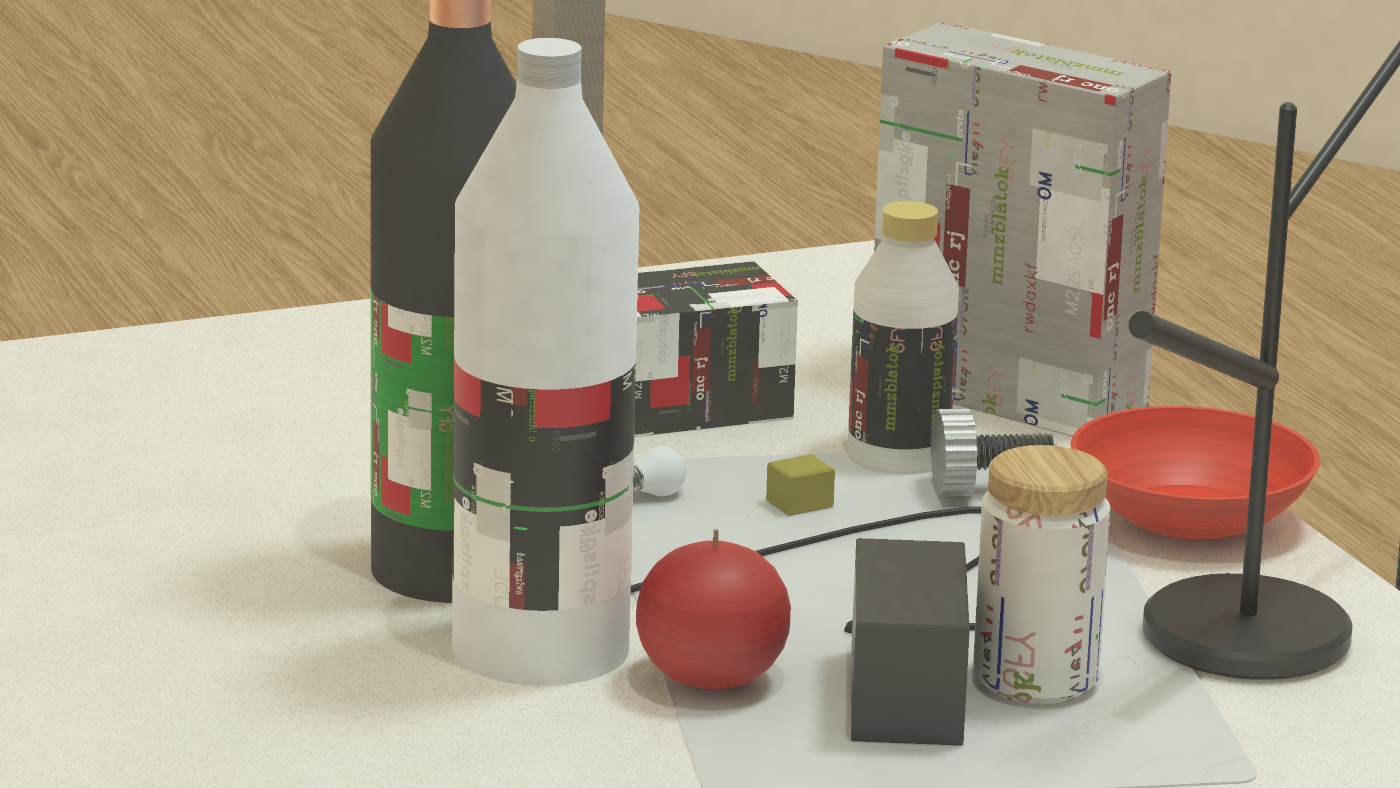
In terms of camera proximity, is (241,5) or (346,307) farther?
(241,5)

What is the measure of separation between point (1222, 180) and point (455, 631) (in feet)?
11.45

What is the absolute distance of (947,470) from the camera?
2.32 meters

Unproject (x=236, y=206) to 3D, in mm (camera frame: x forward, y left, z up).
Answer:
(5316, 569, 230)

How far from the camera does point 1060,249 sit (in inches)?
94.70

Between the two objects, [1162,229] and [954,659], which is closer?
[954,659]

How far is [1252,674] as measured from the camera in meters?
2.13

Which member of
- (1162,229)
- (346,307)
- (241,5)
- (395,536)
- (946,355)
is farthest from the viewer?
(241,5)

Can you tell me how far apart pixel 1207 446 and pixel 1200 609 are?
206 mm

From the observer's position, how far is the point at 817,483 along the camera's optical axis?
91.22 inches

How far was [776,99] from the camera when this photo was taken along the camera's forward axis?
5.78 metres

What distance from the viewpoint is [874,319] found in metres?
2.35

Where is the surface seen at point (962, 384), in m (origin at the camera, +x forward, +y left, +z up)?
(2.470, -0.150, 0.005)

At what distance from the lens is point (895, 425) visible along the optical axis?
2.36 meters

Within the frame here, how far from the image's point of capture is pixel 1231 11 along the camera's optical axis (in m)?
5.63

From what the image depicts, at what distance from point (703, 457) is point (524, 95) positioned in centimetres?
40.2

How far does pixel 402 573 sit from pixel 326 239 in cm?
303.4
